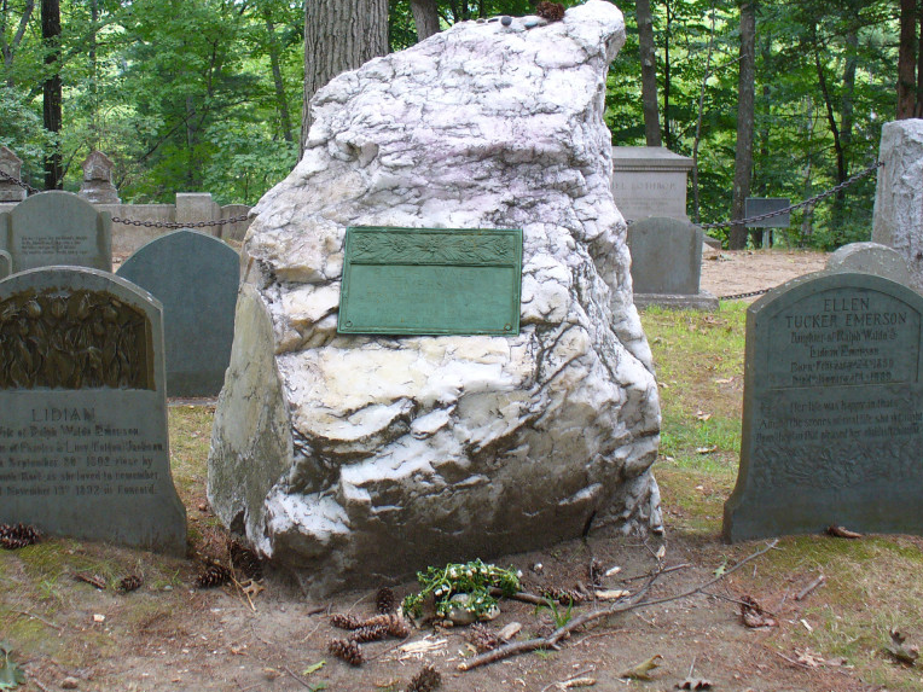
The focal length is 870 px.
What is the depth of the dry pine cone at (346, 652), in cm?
294.9
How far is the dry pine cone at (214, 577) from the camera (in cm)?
354.1
